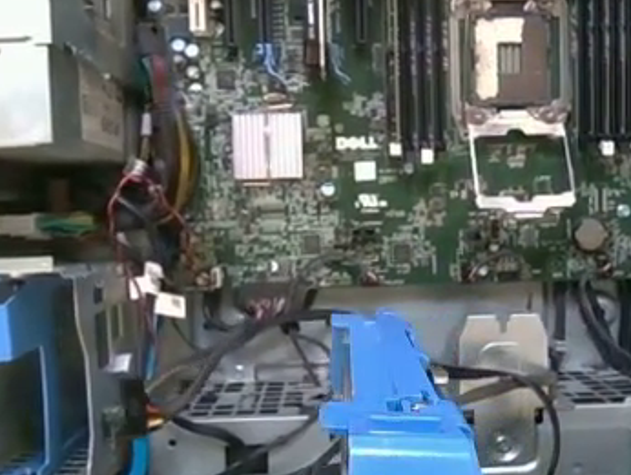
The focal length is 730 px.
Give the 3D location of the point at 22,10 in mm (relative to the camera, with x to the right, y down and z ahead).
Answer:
(-130, -101, 328)

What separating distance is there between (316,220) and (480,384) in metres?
0.16

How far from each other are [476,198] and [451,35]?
0.11 m

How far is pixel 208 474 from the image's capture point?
40.1 cm

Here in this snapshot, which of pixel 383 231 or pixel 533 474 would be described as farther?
pixel 383 231

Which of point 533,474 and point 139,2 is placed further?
point 139,2

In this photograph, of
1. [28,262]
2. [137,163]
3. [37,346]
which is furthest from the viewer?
[137,163]

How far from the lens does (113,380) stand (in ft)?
1.29

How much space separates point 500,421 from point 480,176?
0.16 meters

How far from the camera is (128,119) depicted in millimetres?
460

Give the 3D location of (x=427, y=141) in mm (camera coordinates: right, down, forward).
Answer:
(73, -62, 474)

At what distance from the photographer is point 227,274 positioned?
1.589 feet

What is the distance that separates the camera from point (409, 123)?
1.560 feet

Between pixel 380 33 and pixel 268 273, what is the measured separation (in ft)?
0.56

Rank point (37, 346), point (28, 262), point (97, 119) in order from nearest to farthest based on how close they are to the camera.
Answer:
point (28, 262)
point (37, 346)
point (97, 119)

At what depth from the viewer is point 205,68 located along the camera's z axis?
477 mm

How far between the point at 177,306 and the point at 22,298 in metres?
0.10

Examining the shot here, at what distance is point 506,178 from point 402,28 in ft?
0.39

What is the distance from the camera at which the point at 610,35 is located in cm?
47.4

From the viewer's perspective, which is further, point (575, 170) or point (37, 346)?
point (575, 170)

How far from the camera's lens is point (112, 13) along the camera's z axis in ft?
1.39

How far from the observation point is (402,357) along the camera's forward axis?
0.578ft

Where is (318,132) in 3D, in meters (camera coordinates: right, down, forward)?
(0.002, -0.068, 0.478)
